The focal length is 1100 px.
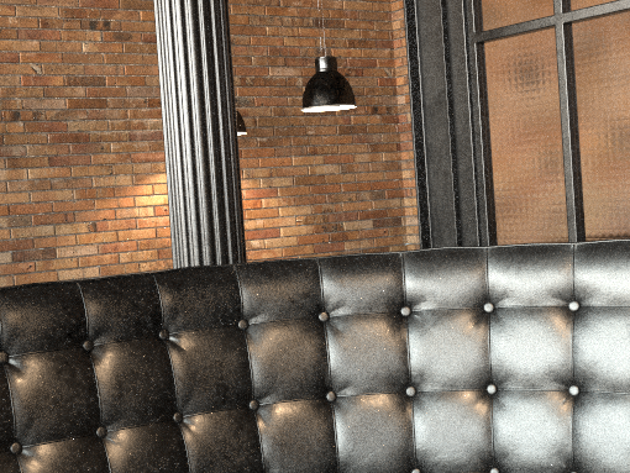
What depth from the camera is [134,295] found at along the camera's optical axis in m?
2.26

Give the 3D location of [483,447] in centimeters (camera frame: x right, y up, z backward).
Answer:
(35, -44, -232)

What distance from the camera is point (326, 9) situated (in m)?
8.15

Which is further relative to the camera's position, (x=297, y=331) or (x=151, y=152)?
(x=151, y=152)

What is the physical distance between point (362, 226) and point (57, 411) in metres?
6.27

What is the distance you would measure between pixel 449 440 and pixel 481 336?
23 cm

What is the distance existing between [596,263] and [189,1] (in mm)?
1265

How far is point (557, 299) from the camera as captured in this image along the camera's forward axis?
231cm

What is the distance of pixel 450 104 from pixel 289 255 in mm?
4723

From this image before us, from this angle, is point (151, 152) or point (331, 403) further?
point (151, 152)

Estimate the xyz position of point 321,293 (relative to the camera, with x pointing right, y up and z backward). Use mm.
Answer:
(15, -125, -2411)

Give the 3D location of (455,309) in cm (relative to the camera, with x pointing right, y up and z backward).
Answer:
(30, -16, -238)

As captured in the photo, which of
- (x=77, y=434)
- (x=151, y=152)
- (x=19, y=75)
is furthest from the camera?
(x=151, y=152)

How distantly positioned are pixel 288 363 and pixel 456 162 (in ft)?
3.69

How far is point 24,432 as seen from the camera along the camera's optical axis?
6.81ft

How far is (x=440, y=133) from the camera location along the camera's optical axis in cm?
333

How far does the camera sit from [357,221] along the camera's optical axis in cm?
827

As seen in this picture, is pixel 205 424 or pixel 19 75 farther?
pixel 19 75

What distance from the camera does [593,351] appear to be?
2242 millimetres

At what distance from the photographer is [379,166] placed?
8406 millimetres

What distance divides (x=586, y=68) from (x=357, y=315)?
38.9 inches

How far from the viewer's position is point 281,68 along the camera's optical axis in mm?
7881

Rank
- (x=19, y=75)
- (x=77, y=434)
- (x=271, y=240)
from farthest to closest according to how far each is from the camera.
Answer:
(x=271, y=240) → (x=19, y=75) → (x=77, y=434)
